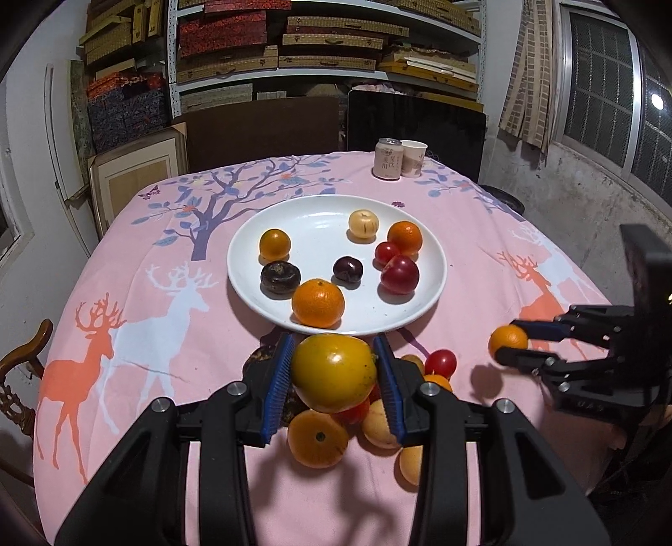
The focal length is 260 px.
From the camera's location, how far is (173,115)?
3.210 feet

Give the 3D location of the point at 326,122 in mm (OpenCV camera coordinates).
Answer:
(-34, -836, 1218)

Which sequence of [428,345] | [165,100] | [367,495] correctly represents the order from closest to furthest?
[367,495] → [428,345] → [165,100]

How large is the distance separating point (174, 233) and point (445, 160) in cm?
159.3

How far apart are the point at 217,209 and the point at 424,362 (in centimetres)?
40.9

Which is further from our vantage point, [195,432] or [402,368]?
[402,368]

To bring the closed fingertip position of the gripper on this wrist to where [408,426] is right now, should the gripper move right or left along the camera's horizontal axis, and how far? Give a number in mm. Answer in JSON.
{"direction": "right", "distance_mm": 22}

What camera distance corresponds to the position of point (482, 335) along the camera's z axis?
9.45 inches

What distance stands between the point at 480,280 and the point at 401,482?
26.4 cm

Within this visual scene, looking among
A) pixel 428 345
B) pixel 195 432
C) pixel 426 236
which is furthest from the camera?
pixel 426 236

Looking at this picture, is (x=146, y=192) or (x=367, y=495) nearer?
(x=367, y=495)

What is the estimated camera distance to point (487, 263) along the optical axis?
0.331 metres

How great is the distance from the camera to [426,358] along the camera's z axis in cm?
22.6

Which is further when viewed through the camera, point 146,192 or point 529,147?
point 529,147

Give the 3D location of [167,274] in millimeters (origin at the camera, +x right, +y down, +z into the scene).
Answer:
(-216, -3, 290)

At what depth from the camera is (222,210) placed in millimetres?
421

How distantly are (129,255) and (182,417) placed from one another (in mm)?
375

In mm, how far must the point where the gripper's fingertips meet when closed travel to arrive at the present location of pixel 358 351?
30

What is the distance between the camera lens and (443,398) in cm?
7.0

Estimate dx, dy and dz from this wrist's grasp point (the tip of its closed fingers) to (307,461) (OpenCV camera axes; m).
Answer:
(-0.016, 0.086, 0.007)

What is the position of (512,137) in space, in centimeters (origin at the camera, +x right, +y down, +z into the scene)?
(118.7, -92.3, 121.2)

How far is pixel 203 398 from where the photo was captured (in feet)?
0.604

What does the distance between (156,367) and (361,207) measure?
0.345 metres

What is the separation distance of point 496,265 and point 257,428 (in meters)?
0.371

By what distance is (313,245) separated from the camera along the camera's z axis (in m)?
0.341

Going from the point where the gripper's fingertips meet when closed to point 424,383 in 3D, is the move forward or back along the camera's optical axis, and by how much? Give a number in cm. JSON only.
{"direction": "back", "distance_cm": 5.4}

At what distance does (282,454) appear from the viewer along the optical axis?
0.518 feet
